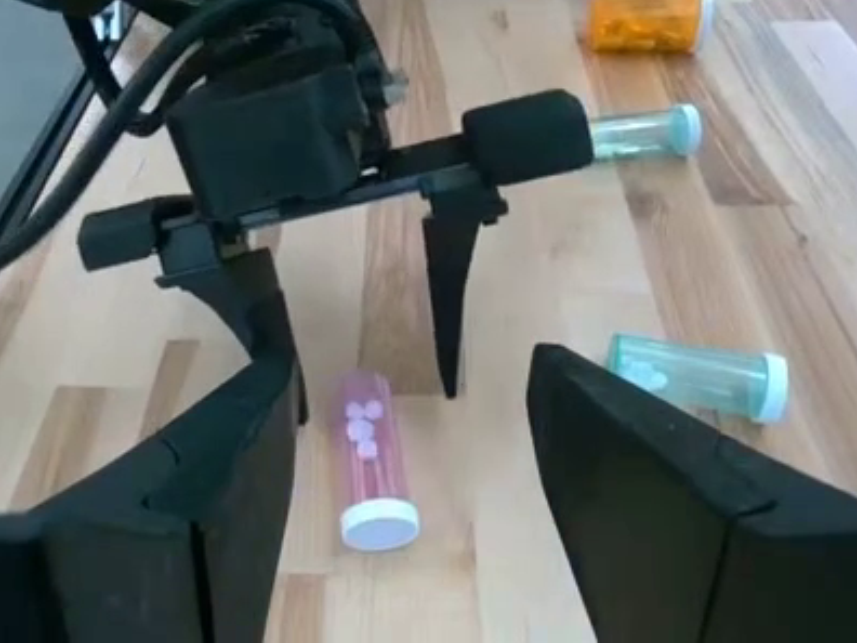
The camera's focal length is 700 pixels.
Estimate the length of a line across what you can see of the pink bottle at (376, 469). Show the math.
Actual size ≈ 7.1 cm
Opposite edges: (370, 372), (381, 549)
Size in the image = sqrt((381 - 370)^2 + (549 - 372)^2) = 177 px
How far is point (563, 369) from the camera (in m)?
0.09
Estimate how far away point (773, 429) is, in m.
0.27
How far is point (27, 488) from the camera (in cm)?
27.3
